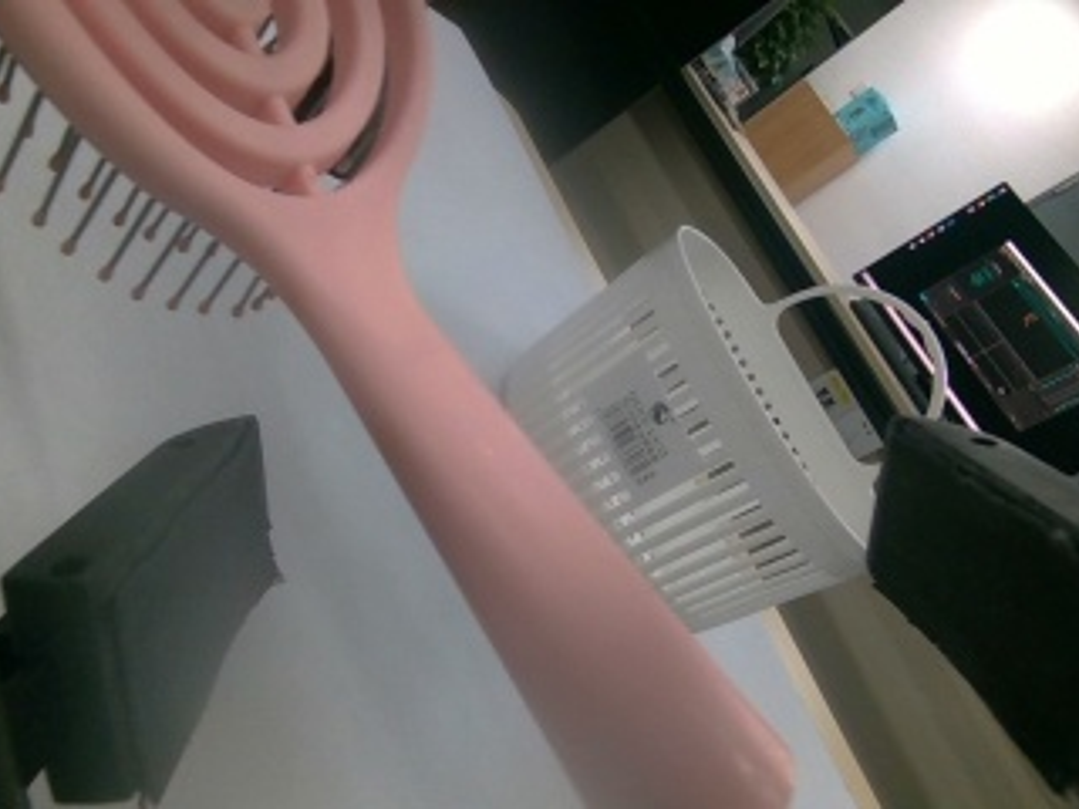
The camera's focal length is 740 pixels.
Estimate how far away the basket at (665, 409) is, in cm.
28.5
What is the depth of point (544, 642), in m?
0.096
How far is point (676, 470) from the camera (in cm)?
26.0
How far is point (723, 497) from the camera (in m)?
0.255
